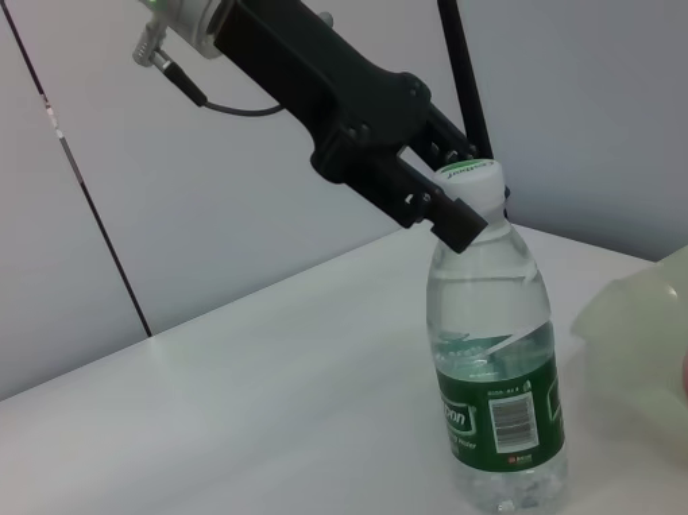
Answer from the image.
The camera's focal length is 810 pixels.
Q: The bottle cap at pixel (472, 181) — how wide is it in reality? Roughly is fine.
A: 3 centimeters.
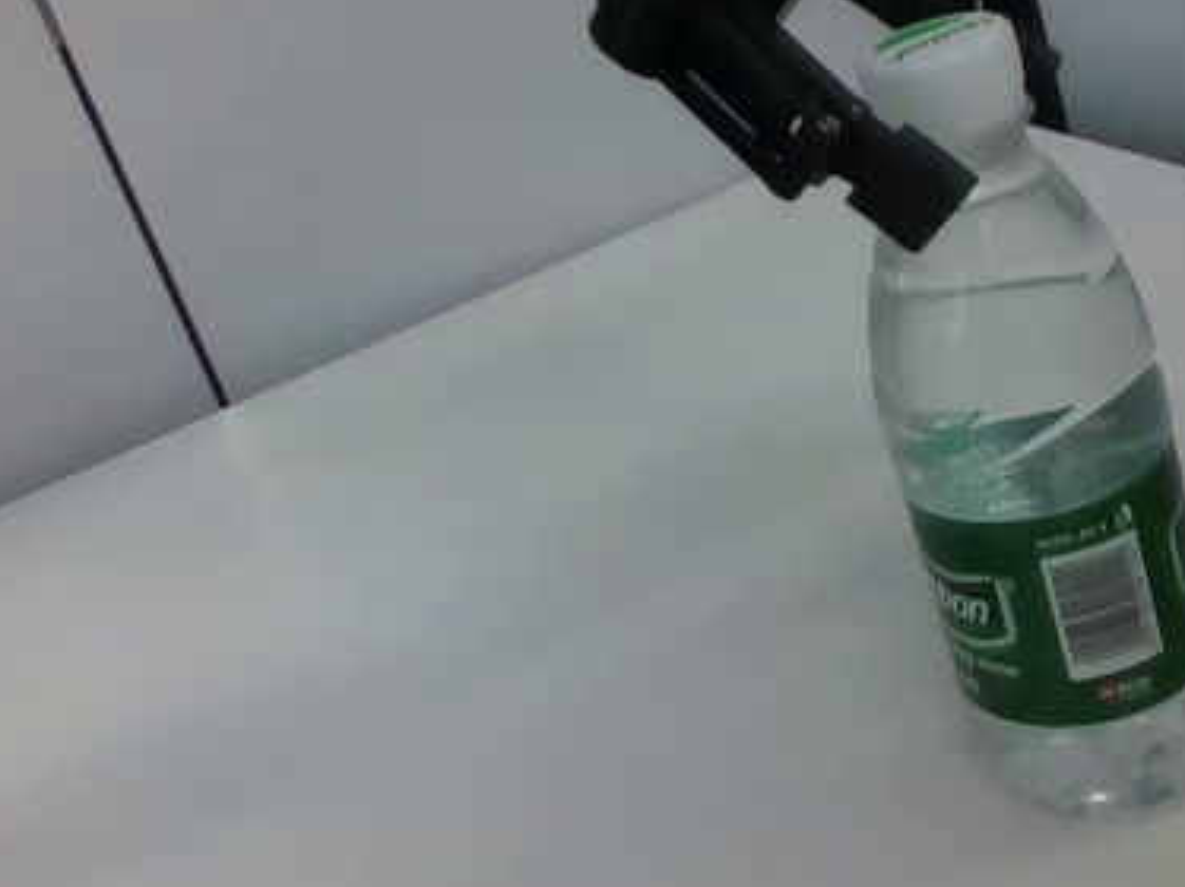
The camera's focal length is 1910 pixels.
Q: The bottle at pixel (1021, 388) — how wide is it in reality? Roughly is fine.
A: 6 centimeters.
